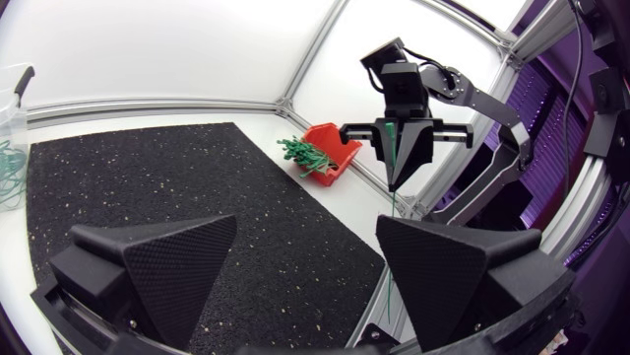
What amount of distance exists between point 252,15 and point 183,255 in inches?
28.96

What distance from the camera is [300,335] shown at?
0.795ft

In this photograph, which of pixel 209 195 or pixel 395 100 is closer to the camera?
pixel 395 100

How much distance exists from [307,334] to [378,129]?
0.952ft

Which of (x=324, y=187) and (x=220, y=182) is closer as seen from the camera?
(x=220, y=182)

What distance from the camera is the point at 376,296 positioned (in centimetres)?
34.5

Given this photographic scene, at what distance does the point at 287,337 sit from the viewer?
0.760 ft

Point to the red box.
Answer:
(330,148)

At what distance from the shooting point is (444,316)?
0.155 ft

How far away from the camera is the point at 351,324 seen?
289 mm

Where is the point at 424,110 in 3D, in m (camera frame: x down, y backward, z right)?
(-0.057, -0.225, 0.136)

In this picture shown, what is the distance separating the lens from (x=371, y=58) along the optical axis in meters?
0.276

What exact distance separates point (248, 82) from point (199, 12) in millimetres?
353

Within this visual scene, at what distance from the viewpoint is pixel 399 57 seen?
10.41 inches

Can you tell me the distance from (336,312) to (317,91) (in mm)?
837

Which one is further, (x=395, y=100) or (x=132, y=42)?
(x=132, y=42)

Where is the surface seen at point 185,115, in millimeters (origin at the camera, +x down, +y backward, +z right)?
(-134, -590, -359)

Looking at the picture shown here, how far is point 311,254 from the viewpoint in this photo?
1.283 feet
